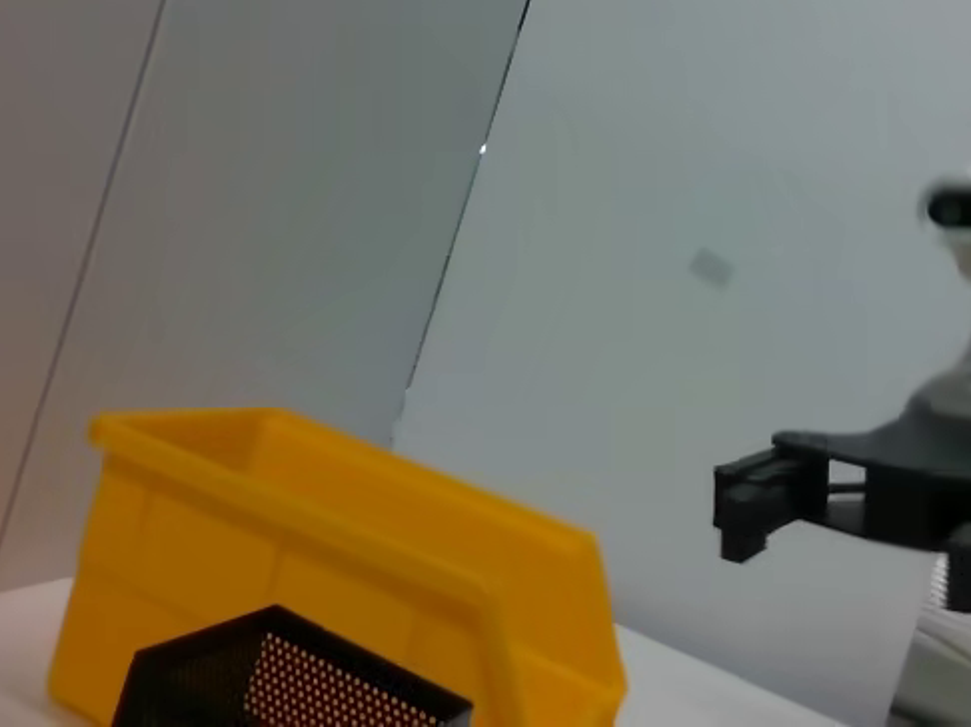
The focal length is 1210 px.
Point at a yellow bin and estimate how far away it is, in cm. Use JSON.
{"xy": [228, 516], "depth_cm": 47.6}
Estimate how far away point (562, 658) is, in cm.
55.6
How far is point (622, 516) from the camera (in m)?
0.910
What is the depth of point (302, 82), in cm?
71.5
